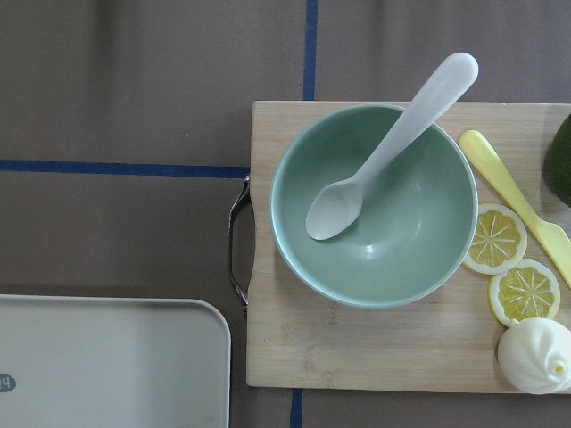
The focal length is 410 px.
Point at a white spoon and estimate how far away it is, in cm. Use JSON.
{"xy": [335, 207], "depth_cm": 30.9}
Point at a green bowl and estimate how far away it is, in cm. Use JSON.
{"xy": [407, 242], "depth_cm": 31.1}
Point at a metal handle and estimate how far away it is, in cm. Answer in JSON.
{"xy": [243, 198], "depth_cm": 36.0}
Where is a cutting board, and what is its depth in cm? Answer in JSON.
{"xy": [434, 343], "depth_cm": 34.0}
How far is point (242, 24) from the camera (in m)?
0.367
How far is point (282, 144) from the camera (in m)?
0.345
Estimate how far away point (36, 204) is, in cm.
36.7
